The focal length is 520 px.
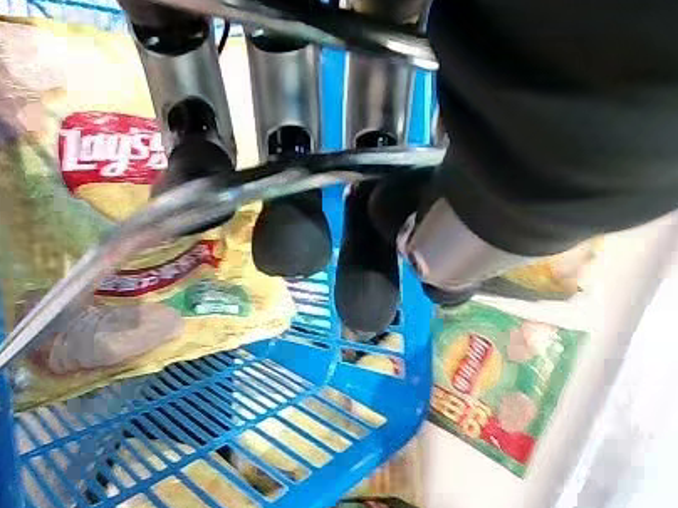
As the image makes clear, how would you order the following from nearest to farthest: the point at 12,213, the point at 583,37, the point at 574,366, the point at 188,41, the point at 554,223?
the point at 583,37 → the point at 554,223 → the point at 188,41 → the point at 12,213 → the point at 574,366

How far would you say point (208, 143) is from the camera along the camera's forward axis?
0.126 meters

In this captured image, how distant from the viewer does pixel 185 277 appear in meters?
0.267

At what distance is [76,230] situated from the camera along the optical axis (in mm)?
231

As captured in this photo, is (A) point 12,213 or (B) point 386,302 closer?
(B) point 386,302

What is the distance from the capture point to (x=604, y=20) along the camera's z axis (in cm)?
5.1

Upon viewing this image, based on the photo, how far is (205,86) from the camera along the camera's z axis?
125mm

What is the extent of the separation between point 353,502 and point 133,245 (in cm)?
47.6

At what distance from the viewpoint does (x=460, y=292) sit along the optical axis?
119 mm

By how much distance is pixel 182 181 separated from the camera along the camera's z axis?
0.114 metres

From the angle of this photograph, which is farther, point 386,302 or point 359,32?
point 386,302

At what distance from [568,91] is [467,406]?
0.479 m

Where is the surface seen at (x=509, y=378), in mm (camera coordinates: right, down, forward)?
(149, 110, 472)

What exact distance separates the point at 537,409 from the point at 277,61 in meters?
0.411

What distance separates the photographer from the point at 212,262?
276 mm

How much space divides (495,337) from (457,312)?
0.043m

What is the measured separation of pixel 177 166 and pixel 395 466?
17.88 inches

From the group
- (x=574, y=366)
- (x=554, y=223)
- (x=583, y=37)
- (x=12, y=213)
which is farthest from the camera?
(x=574, y=366)

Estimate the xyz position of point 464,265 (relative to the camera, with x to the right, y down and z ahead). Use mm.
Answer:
(23, 2, 100)

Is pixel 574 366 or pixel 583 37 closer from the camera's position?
pixel 583 37

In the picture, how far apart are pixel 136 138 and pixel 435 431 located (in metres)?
0.409

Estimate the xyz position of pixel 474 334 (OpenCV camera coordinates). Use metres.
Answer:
(0.125, 0.076, 0.498)

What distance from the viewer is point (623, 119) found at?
2.26 inches
